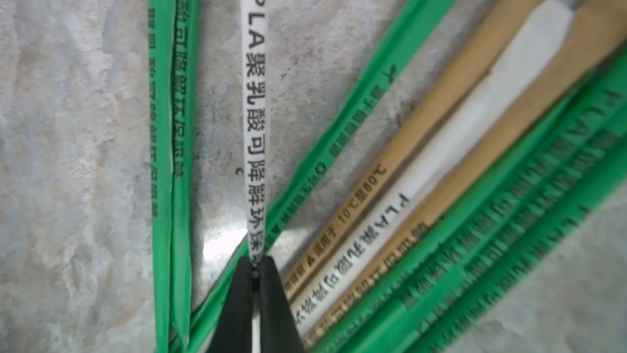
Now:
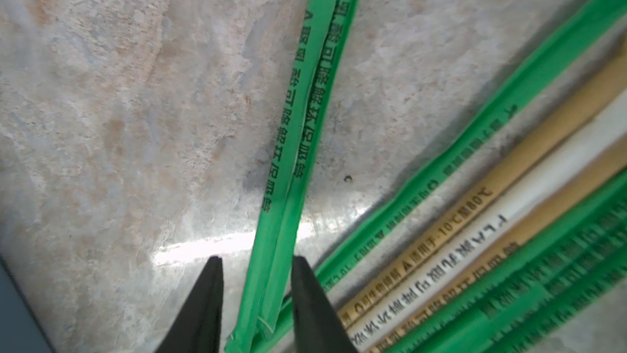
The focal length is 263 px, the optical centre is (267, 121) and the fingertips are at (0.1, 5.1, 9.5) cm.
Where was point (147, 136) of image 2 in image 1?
[29, 150]
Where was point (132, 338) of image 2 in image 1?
out of view
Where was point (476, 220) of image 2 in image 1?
[377, 202]
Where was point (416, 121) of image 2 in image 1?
[298, 99]
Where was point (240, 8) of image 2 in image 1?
out of view
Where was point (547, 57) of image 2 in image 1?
[424, 4]
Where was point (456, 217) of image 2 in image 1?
[354, 201]
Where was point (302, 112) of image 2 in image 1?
[167, 105]
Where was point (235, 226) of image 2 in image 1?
[136, 235]
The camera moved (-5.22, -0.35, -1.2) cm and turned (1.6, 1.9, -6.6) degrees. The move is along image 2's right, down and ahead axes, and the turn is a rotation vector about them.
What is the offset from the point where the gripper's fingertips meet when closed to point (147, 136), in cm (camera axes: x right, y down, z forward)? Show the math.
In image 1: (29, 150)
Lens distortion: small
Corrected for the turn = (29, 150) rotated by (-1.6, -1.9, 6.6) degrees = (10, 129)
Disparity in x = 10 − 147 = -137 px
Pixels from centre = 10 − 267 = -257 px
Depth = (focal length × move right − pixels from centre × move ahead) / disparity = (263 × (-5.22) − (-257) × (-1.2)) / (-137) = (-1372.86 − 308.4) / (-137) = -1681.26 / (-137) = 12.3 cm
Right of the camera = (x − centre x) × depth / focal length = (147 − 267) × 12.3 / 263 = -5.6 cm
Down from the camera = (y − centre y) × depth / focal length = (136 − 121) × 12.3 / 263 = 0.7 cm
Offset = (right, down, depth) − fingertips = (-5.6, 0.7, 12.3) − (0.1, 5.1, 9.5) = (-5.7, -4.4, 2.8) cm
Is that point where the fingertips would close? no
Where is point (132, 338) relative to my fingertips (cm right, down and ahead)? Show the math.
In image 1: out of view, so can't triangulate
Depth by eye ≈ 14.6 cm
Right of the camera ≈ -7.5 cm
Down from the camera ≈ 11.3 cm
Offset = (right, down, depth) − fingertips = (-7.5, 11.3, 14.6) − (0.1, 5.1, 9.5) = (-7.6, 6.2, 5.1) cm
Is that point where the fingertips would close? no
